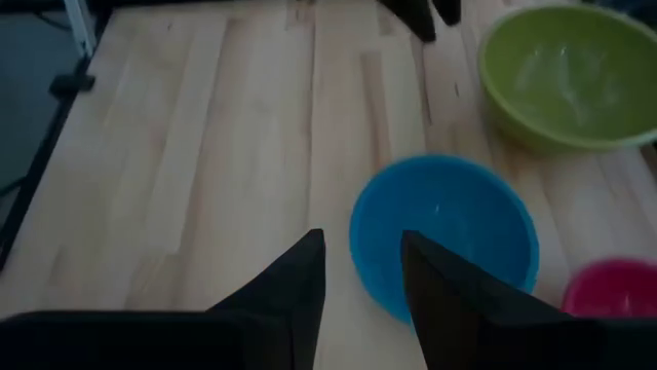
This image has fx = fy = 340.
How far ahead of your fingertips is the pink bowl at column 612, row 288, counting only the way the gripper faces?
(A) 139 millimeters (B) 199 millimeters
A

Using the camera on my hand, how far up or down is the pink bowl at column 612, row 288 from where I point?
(A) down: 125 millimeters (B) up: 125 millimeters
A

What depth does the camera see the blue bowl at column 436, row 195 at?
(A) 329 millimeters (B) 57 millimeters (C) 184 millimeters (D) 102 millimeters
A

Tell me if the pink bowl at column 612, row 288 is further right than the fingers.
(A) Yes (B) No
A

